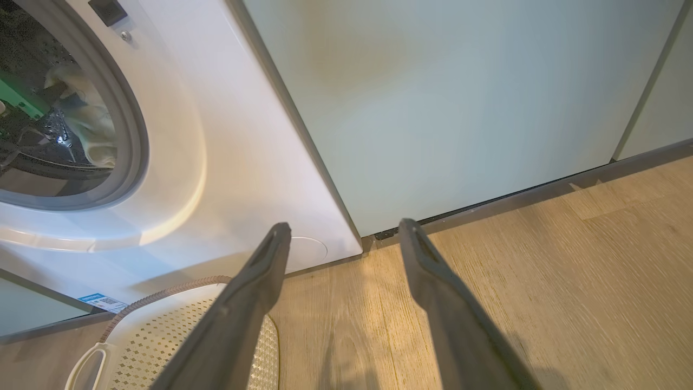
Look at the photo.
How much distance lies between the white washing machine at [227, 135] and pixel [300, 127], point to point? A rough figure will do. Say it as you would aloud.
Eight centimetres.
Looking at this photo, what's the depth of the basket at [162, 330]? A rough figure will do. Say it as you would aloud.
Forty-seven centimetres.
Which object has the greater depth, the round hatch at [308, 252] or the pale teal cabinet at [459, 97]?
The round hatch.
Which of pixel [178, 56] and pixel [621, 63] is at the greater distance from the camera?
Pixel [621, 63].
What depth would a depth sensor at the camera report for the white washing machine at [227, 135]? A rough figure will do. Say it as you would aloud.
Twenty-eight centimetres.
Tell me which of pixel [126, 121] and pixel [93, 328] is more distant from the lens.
Pixel [93, 328].
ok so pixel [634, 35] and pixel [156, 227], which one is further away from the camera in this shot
Pixel [156, 227].
